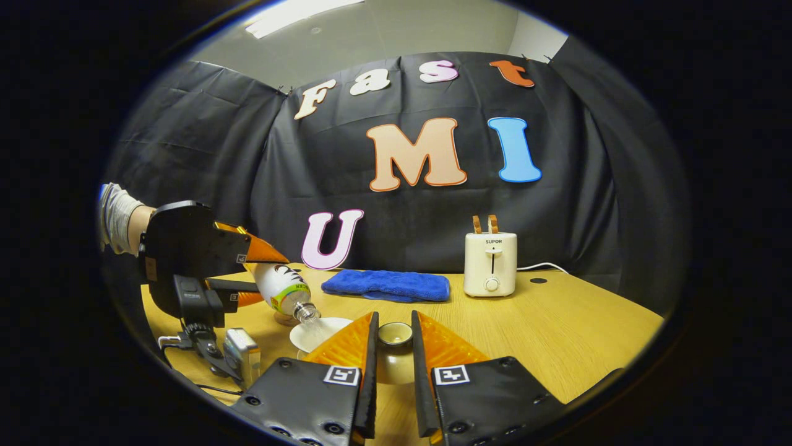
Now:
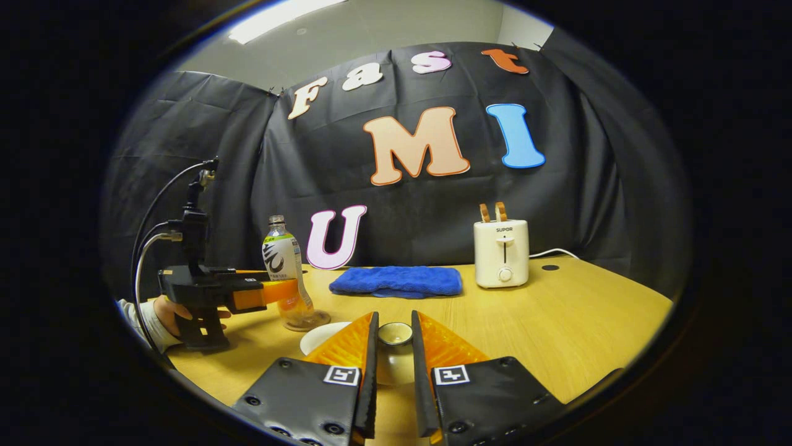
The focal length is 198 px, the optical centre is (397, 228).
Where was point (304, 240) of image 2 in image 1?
[300, 239]
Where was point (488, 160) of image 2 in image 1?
[485, 173]
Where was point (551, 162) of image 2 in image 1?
[547, 177]
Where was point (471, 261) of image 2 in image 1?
[461, 270]
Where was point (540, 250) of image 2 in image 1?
[530, 263]
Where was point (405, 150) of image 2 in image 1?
[405, 158]
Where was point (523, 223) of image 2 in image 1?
[513, 236]
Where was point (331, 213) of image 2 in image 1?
[329, 215]
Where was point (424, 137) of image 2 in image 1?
[425, 147]
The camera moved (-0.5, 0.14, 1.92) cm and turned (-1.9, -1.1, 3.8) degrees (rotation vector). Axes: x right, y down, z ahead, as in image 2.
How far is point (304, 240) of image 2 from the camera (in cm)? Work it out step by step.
Same point in image 1: (300, 239)
Lens distortion: too large to triangulate
Depth: about 95.8 cm
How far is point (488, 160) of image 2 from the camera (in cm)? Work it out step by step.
Same point in image 1: (485, 173)
Lens distortion: too large to triangulate
Depth: about 63.6 cm
